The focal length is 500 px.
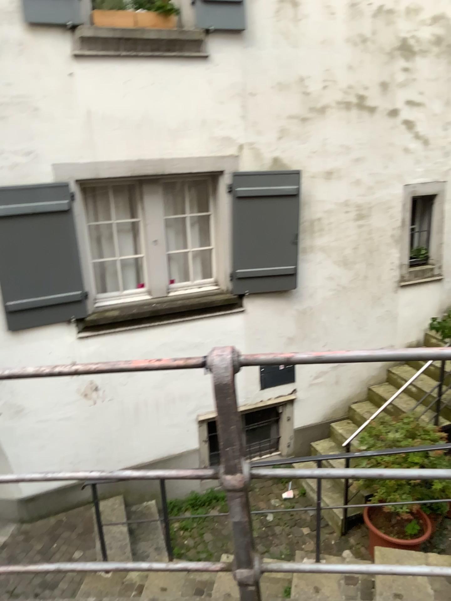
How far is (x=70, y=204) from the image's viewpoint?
423cm

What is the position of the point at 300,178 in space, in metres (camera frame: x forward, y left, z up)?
(4.98, -0.74, 1.20)

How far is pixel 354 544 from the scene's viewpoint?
142 inches

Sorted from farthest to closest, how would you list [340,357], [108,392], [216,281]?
1. [216,281]
2. [108,392]
3. [340,357]

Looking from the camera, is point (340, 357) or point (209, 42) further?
point (209, 42)

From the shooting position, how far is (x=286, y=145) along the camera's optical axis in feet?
15.9

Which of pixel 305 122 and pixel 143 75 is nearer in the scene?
pixel 143 75

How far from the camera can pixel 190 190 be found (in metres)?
4.85

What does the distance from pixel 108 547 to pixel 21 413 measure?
1.40 m

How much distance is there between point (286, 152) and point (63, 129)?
6.81 feet

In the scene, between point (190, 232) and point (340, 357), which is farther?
point (190, 232)

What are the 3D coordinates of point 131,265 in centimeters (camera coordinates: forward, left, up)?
(484, 92, 32)

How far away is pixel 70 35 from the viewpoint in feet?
12.8

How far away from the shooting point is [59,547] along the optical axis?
444 cm

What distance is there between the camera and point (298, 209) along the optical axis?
5.00 m

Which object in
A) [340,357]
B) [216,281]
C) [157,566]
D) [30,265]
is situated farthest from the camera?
[216,281]

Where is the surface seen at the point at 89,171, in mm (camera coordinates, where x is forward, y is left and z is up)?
(4238, 1166, 1084)

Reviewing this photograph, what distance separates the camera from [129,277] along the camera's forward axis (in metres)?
4.85

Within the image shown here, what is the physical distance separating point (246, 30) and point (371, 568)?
171 inches

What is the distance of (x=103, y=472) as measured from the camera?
1338 mm

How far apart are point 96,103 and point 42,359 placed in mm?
2209

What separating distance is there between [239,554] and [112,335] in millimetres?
3509

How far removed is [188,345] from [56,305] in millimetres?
1315
